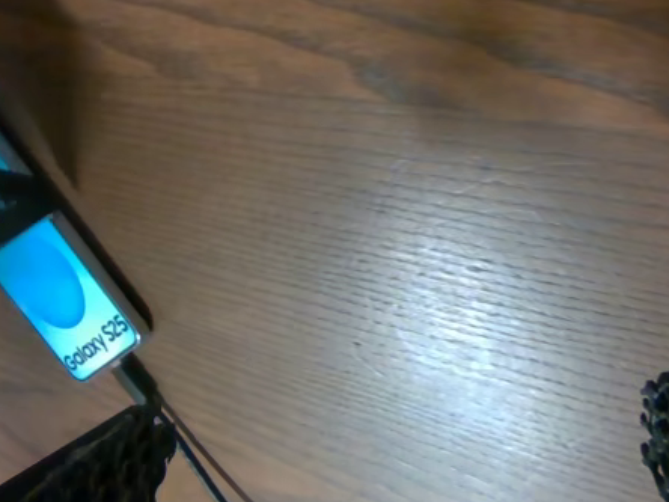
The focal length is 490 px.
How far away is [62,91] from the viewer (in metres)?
0.209

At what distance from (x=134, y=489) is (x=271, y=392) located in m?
0.132

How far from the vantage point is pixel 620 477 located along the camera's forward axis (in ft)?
0.541

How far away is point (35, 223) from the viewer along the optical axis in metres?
0.211

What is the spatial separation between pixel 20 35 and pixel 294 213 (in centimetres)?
13.4

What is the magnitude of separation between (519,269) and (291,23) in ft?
0.354

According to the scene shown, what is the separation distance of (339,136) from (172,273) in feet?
0.342

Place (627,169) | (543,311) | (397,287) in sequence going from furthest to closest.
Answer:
1. (397,287)
2. (543,311)
3. (627,169)

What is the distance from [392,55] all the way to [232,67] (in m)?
0.058

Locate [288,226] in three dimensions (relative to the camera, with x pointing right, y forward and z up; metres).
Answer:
(-0.017, 0.187, 0.009)

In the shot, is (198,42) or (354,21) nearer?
(354,21)

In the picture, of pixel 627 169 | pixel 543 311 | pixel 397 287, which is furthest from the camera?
pixel 397 287

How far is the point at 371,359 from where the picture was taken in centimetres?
19.3

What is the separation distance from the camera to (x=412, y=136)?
154 millimetres

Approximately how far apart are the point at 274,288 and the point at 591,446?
133mm

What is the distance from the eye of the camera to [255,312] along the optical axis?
210mm

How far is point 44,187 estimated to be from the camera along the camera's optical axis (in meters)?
0.221

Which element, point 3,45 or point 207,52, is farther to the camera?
point 3,45

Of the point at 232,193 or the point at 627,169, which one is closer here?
the point at 627,169

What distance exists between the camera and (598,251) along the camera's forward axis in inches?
5.57

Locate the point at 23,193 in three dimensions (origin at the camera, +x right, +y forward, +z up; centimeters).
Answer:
(-12.6, 21.2, 2.3)

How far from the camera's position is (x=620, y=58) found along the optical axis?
0.400 feet

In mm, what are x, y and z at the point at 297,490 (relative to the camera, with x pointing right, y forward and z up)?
(-18, 241, -117)
